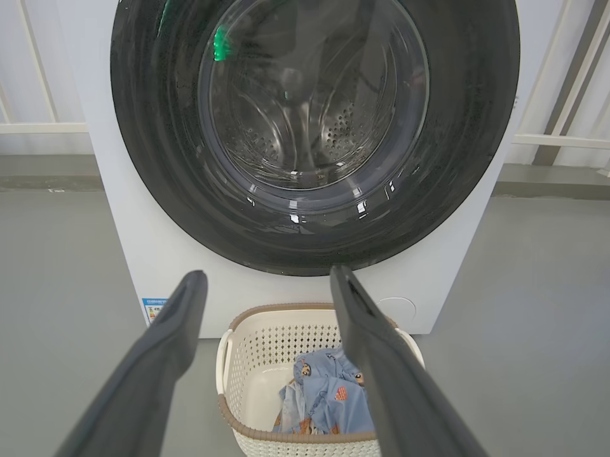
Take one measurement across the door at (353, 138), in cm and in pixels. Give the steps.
True span ≈ 46.5 cm
Edges: (122, 138), (501, 138)
Span in the image = 501 − 122 = 379 px
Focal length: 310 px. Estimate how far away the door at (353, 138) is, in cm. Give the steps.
Distance = focal length × true span / span in the image = 310 × 46.5 / 379 = 38.0 cm
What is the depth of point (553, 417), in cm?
50.7
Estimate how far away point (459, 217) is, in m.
0.493
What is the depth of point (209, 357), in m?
0.605
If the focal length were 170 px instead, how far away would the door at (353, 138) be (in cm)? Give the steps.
Distance = focal length × true span / span in the image = 170 × 46.5 / 379 = 20.9 cm
